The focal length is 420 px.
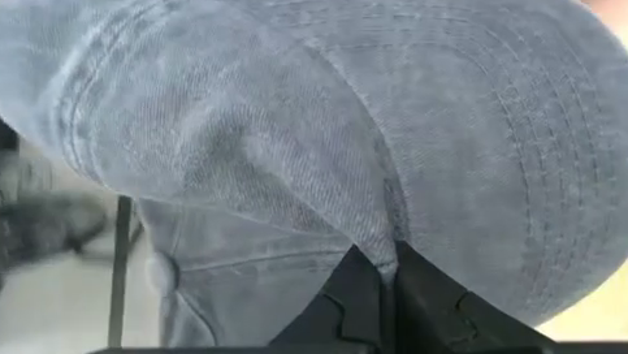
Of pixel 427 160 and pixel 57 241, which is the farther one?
pixel 57 241

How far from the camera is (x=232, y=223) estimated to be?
0.13m

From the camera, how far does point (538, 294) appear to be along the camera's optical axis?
0.13m

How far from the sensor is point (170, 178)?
0.391 feet

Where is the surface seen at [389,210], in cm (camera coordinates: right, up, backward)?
(1.9, -0.8, -10.7)

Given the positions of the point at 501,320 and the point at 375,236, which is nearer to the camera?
the point at 501,320

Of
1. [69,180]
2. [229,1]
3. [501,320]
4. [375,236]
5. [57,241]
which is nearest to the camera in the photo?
[501,320]

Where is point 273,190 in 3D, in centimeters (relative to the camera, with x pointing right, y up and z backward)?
(-1.1, -0.4, -11.3)

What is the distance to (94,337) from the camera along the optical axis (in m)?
1.52

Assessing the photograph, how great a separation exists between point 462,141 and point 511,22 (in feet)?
0.12

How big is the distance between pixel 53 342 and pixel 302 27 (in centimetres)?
191.0

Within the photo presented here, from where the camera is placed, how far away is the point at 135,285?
1441 millimetres

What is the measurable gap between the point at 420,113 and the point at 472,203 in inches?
1.20

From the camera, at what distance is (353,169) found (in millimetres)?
103

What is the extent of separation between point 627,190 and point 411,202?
0.213 ft

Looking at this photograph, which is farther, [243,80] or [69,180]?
[69,180]

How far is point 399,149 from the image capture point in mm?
116

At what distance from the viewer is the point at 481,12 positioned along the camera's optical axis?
0.11 metres

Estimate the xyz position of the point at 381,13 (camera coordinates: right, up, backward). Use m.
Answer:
(0.019, 0.045, -0.116)

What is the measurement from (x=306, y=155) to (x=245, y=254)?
4.4cm

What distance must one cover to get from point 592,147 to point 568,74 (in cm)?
2.2

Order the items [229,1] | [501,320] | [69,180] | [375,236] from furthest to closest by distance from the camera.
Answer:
[69,180] > [229,1] > [375,236] > [501,320]

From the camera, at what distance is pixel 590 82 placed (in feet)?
0.38
